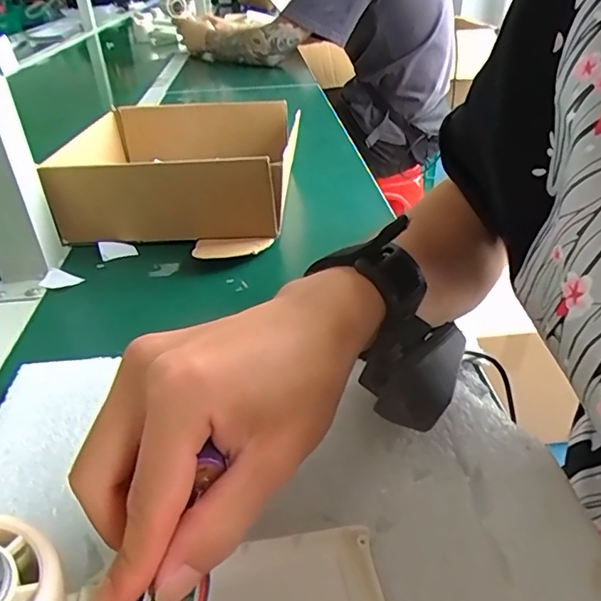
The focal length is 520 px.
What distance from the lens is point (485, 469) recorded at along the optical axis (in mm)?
242

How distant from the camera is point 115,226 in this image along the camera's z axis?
0.448 metres

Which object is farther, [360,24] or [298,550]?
[360,24]

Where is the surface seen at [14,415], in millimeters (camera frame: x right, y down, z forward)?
(-155, 62, 285)

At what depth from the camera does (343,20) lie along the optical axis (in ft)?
3.671

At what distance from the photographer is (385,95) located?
1262 mm

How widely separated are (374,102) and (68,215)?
3.365 ft

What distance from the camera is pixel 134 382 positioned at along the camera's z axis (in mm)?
178

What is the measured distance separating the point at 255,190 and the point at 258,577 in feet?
1.008

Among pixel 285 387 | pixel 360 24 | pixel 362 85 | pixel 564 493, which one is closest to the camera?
pixel 285 387

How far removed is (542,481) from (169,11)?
5.058ft

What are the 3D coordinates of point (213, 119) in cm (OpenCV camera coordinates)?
(-9.7, -20.2, 58.5)

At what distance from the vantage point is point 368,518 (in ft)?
0.751

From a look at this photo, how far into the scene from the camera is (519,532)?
21.6cm

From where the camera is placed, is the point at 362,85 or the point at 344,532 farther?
the point at 362,85

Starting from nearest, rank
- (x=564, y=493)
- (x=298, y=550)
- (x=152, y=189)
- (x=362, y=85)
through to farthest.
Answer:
(x=298, y=550) < (x=564, y=493) < (x=152, y=189) < (x=362, y=85)

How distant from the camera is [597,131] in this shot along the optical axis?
0.658 feet

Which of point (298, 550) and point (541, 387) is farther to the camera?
point (541, 387)

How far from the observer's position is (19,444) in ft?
0.882

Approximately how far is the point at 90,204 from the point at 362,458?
0.315 meters

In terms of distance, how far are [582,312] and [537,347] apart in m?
0.954

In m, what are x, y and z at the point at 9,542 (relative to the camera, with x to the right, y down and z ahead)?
(-0.094, 0.078, 0.169)

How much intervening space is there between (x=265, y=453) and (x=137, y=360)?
0.054m
